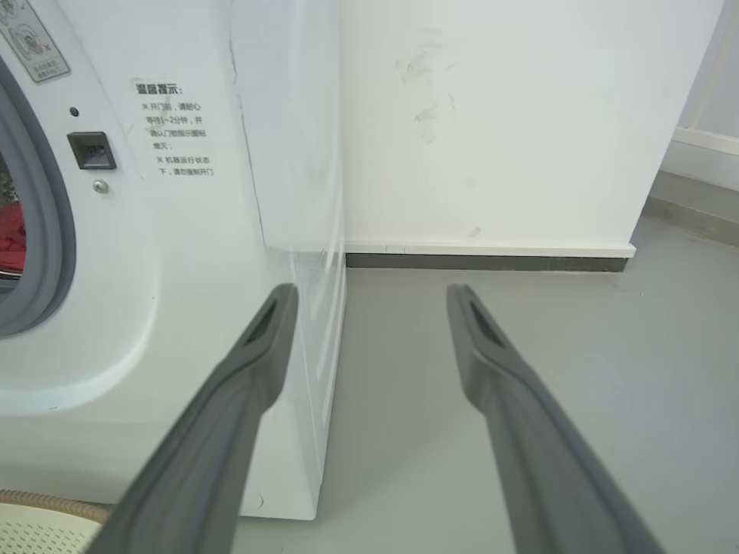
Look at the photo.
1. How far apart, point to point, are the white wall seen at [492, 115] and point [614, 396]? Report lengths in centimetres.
Between the white wall seen at [492, 115] and point [614, 396], the distance is 56.6 centimetres.
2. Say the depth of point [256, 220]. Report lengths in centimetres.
Looking through the camera, point [256, 220] is about 22.5 centimetres away.
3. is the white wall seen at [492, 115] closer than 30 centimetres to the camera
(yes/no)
no
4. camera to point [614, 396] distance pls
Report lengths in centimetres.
The distance from the camera to point [614, 396] comes out to 64.7 centimetres.
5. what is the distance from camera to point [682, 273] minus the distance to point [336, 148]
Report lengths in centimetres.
From the viewpoint, point [682, 273] is farther than point [336, 148] by approximately 30.9 centimetres.
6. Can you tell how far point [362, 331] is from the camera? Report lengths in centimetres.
The distance from the camera to point [362, 331] comes out to 78.9 centimetres.
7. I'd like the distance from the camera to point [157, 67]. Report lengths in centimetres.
In this image, the depth of point [157, 67] is roughly 17.5 centimetres.
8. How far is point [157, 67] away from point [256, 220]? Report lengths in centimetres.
A straight line from point [157, 67] to point [256, 220] would be 8.9 centimetres long.
